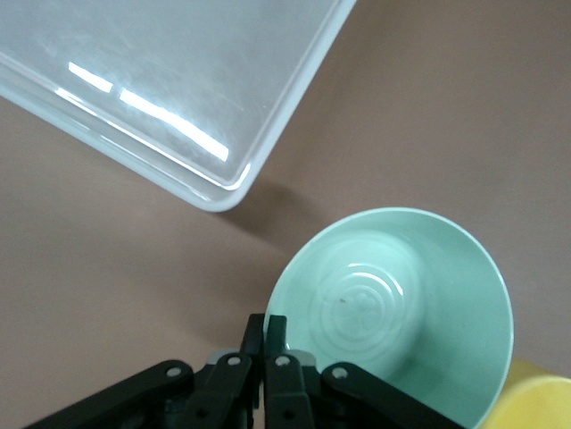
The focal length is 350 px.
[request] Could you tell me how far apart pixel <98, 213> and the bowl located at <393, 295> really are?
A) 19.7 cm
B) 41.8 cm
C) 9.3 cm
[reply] A
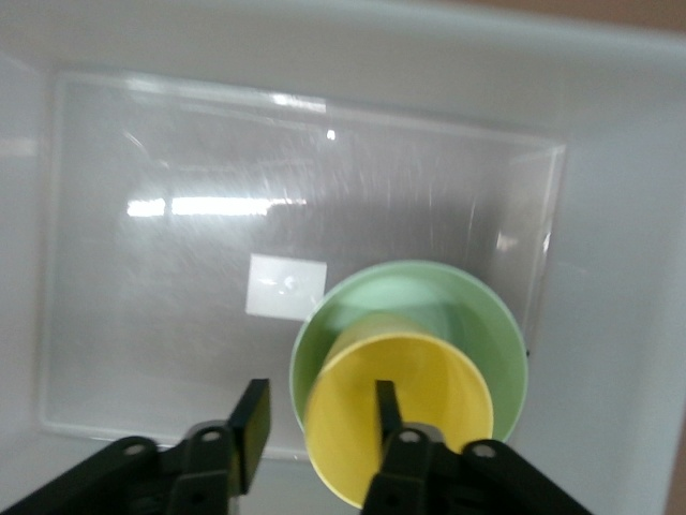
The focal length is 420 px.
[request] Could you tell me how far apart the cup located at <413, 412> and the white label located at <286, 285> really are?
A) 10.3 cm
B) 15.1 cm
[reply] A
